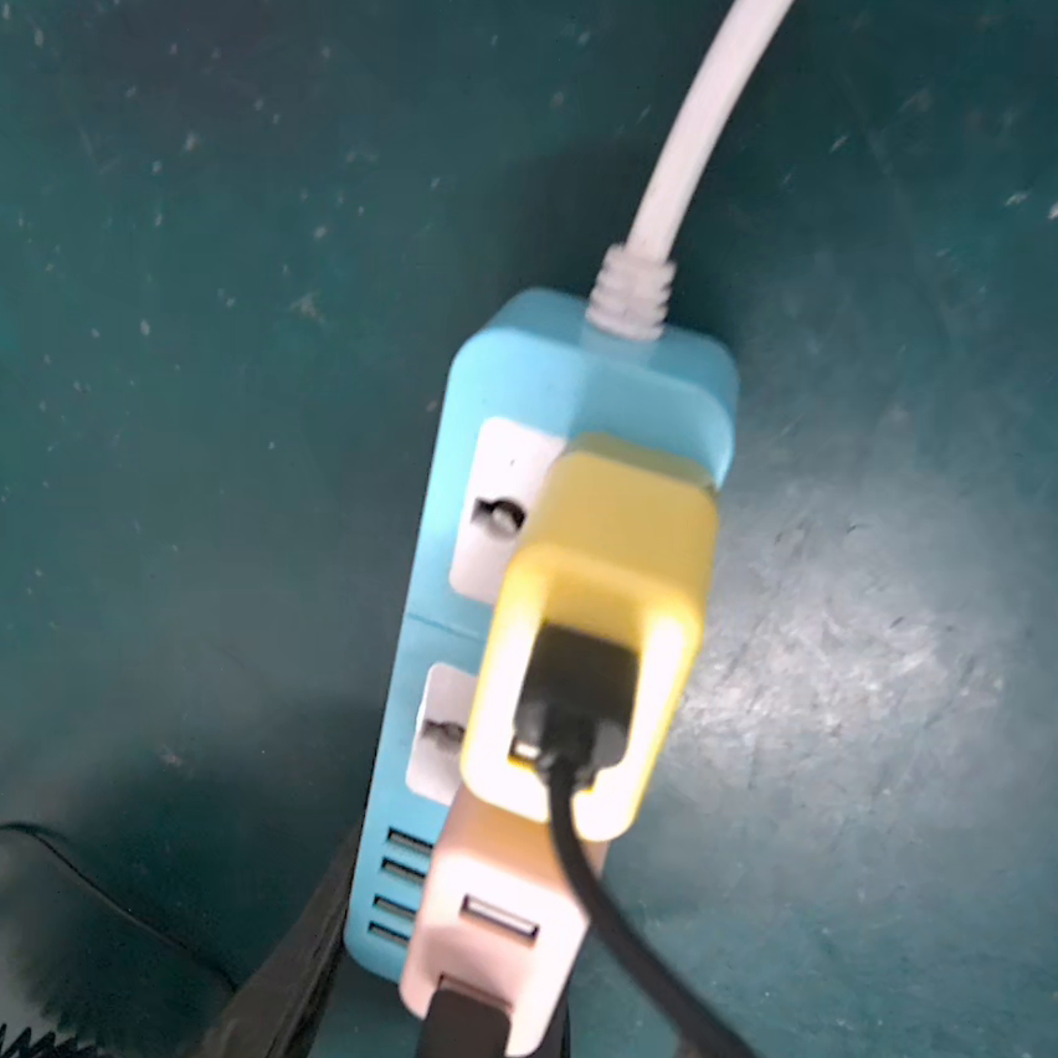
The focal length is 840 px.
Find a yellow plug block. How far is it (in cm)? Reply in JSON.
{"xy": [612, 561], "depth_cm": 11.0}
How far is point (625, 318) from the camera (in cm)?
14.0
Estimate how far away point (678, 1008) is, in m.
0.09
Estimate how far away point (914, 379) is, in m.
0.15
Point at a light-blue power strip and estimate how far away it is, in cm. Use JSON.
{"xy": [547, 380], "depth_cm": 13.7}
